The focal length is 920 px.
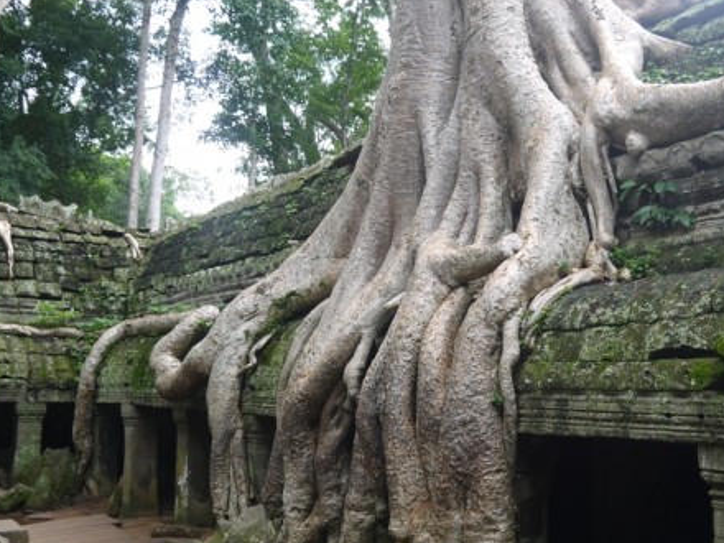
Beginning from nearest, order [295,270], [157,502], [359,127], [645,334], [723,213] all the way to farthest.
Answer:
[645,334], [723,213], [295,270], [157,502], [359,127]

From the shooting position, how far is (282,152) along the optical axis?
21377mm

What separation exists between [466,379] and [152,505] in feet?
19.8

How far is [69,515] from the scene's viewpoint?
9633mm

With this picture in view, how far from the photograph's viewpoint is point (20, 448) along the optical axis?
34.9 feet

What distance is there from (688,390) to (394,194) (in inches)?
139

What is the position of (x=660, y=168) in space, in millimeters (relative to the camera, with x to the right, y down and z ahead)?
(1684, -581, 5076)

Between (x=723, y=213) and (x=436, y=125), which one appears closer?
(x=723, y=213)

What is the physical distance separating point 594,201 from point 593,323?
4.37 ft

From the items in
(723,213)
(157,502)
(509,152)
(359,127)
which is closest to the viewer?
(723,213)

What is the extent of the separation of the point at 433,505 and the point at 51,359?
7.87m

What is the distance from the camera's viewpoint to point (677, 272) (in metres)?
4.59

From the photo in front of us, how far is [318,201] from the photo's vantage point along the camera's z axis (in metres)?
9.63

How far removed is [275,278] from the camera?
746 cm

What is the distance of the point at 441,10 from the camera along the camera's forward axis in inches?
274

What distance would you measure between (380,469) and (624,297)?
1.68 meters

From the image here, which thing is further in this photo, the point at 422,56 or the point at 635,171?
the point at 422,56

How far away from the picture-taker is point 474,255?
195 inches

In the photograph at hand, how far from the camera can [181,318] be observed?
914 centimetres

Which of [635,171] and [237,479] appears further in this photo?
[237,479]

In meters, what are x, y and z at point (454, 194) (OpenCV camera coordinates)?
(0.60, -0.49, 5.86)

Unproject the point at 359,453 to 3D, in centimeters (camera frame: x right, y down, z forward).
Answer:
(-1, 99, 500)

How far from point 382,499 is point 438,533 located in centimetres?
65
